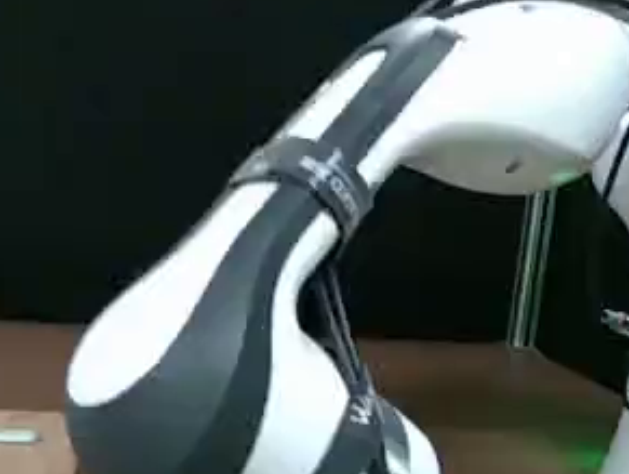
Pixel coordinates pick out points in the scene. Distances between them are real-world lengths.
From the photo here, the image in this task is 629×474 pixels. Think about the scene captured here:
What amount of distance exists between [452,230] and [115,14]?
576mm

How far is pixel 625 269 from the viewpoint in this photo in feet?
2.645

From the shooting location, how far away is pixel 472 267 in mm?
1295

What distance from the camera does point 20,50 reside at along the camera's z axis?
3.636ft

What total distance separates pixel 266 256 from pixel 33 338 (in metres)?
0.891

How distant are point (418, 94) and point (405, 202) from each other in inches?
35.11

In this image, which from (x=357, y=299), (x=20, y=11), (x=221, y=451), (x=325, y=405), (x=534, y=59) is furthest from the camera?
(x=357, y=299)

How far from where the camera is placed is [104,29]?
112.7 cm

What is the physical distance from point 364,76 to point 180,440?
0.581ft

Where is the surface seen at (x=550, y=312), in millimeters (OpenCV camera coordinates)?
(359, 117, 1291)

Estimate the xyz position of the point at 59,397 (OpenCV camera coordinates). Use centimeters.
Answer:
(-28.1, 17.6, 90.6)

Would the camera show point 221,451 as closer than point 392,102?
Yes

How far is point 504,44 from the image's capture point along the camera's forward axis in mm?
389

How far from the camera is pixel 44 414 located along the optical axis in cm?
82.3

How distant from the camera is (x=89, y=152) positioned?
3.778 feet

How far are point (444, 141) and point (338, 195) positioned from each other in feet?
0.218

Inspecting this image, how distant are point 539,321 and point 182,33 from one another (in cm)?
68.9

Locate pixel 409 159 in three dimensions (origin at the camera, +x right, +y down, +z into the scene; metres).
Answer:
(0.041, -0.034, 0.372)

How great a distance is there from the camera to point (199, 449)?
0.287 meters

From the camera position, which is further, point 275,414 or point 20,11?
point 20,11

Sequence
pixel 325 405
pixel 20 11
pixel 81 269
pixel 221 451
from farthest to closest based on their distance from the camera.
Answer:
pixel 81 269 → pixel 20 11 → pixel 325 405 → pixel 221 451

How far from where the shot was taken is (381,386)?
1.076 meters
